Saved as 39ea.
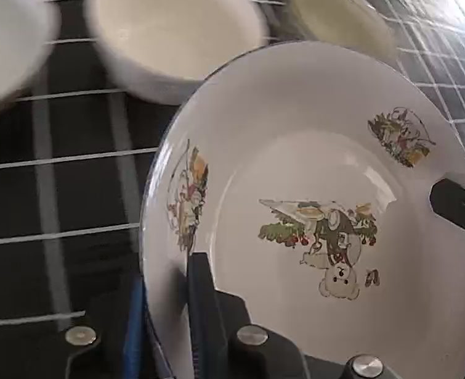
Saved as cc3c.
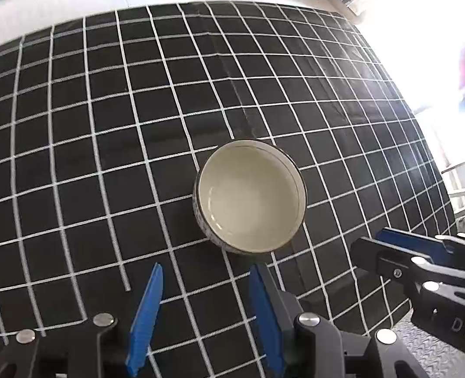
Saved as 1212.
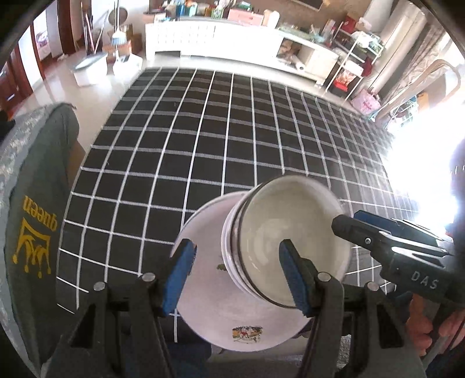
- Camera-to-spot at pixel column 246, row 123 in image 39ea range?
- 148 mm
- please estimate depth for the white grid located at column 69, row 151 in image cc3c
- 246 mm
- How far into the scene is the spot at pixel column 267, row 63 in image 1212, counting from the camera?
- 1317 mm
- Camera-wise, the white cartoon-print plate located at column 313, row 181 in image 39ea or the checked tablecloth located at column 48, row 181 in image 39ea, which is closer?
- the white cartoon-print plate
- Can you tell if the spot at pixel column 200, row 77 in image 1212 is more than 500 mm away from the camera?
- no
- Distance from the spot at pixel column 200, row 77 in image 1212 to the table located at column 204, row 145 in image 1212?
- 233 mm
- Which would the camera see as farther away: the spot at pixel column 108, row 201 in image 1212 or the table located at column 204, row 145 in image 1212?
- the table located at column 204, row 145 in image 1212
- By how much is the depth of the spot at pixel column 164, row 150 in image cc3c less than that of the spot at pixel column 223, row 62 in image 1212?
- 978 mm
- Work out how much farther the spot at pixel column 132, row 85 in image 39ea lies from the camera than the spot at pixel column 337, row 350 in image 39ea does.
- 58 mm
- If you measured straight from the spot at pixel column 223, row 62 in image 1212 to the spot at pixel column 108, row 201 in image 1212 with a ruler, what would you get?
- 1578 mm
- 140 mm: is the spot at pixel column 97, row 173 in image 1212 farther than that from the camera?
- yes
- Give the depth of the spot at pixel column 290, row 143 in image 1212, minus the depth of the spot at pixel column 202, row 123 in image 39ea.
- 188 mm
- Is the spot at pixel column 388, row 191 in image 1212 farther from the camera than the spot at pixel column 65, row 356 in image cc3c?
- yes
